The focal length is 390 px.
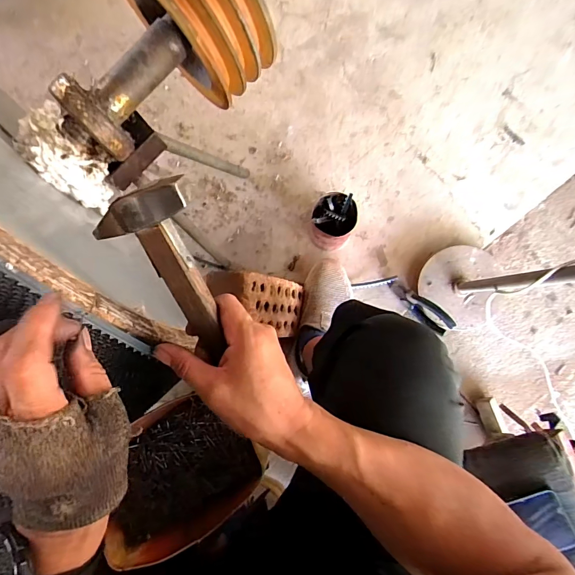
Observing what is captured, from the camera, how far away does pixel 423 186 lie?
849 millimetres

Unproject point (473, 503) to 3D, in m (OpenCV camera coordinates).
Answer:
(0.147, 0.173, 0.311)

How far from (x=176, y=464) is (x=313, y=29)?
36.13 inches

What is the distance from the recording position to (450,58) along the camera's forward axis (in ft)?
2.866

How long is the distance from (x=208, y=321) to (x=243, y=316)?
29 mm

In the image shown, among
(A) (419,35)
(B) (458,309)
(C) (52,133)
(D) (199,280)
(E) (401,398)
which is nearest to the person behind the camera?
(D) (199,280)

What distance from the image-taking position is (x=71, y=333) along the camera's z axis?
0.239 meters

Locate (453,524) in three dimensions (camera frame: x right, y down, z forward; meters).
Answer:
(0.129, 0.187, 0.304)

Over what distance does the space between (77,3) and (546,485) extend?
1.322 meters

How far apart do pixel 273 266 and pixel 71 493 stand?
2.175ft

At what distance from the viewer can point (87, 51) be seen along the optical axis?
34.80 inches

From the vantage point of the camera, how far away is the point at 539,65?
85.8 centimetres

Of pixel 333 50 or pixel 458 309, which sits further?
pixel 333 50

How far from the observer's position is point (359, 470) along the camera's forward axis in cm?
30.4

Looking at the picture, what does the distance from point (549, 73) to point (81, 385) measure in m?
1.030

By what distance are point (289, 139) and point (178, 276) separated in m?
0.662

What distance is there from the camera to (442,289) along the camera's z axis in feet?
2.611

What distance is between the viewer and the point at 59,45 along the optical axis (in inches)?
35.41

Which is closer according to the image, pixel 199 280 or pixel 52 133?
pixel 199 280

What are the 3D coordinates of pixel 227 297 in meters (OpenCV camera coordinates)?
(-0.052, 0.009, 0.322)

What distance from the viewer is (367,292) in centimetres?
83.7

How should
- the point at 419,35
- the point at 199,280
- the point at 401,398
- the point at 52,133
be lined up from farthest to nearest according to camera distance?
1. the point at 419,35
2. the point at 52,133
3. the point at 401,398
4. the point at 199,280
